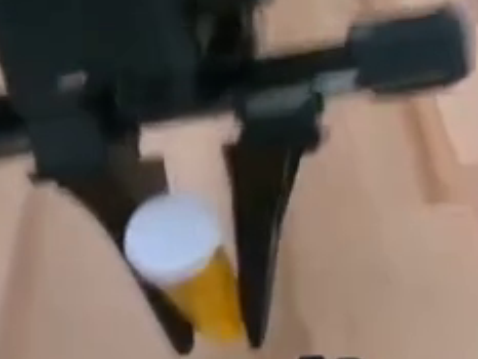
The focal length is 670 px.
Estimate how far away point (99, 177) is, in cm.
20.4
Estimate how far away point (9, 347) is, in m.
0.280
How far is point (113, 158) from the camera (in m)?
0.202
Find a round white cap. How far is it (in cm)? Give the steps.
Position in the image: (171, 234)
Endpoints: (128, 259), (214, 216)
Apparent size = sqrt((214 - 128)**2 + (259 - 216)**2) = 96 px
Physical size ~ 3.0 cm
Depth = focal length * physical size / apparent size = 670 * 3.0 / 96 = 20.9 cm
